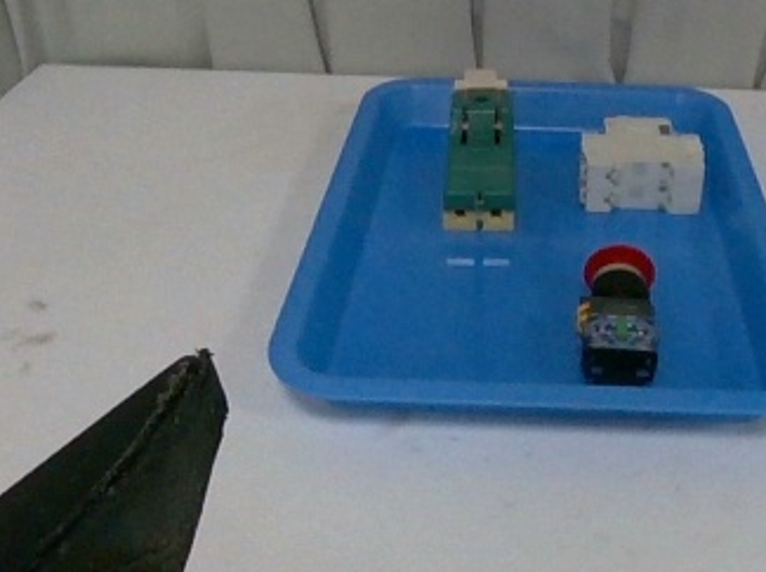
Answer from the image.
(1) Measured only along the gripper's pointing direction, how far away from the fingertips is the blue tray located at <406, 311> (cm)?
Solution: 32.6 cm.
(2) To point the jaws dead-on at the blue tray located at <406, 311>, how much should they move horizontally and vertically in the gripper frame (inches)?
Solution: 2.4 in left; 10.0 in down.
